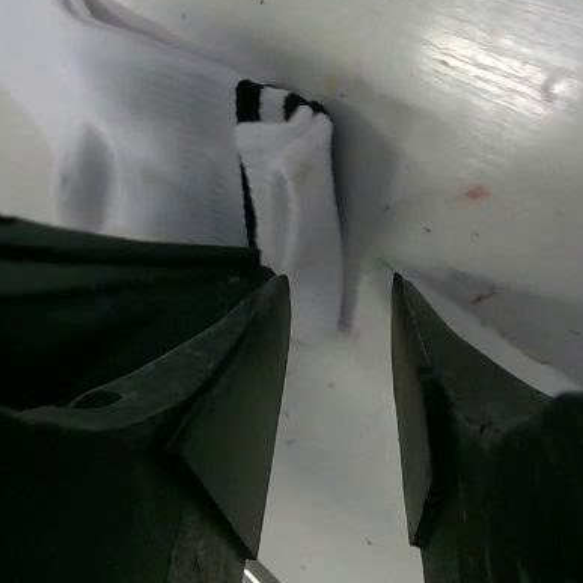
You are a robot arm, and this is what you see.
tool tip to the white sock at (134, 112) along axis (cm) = 8.3
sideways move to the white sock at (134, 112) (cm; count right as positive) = -7.6
